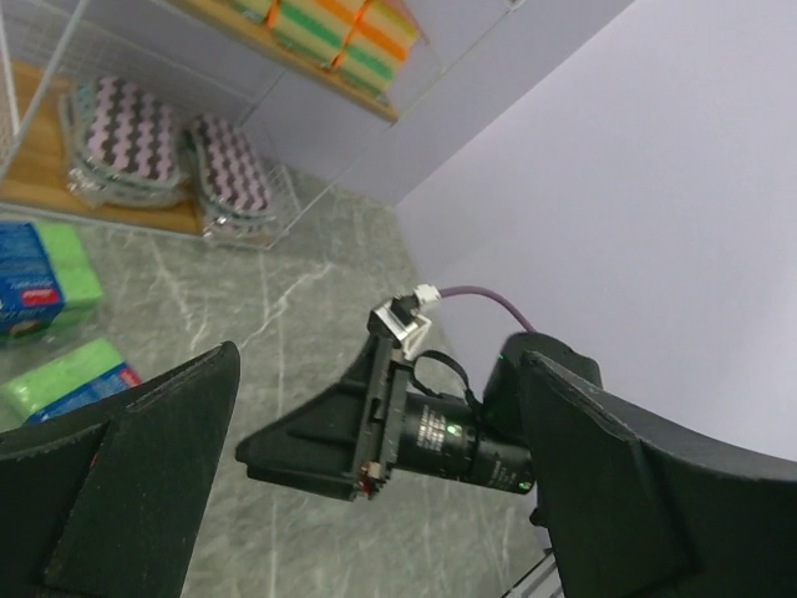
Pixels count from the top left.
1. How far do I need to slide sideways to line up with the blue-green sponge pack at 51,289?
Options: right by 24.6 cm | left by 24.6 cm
left by 24.6 cm
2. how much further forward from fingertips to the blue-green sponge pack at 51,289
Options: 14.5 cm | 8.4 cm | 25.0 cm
14.5 cm
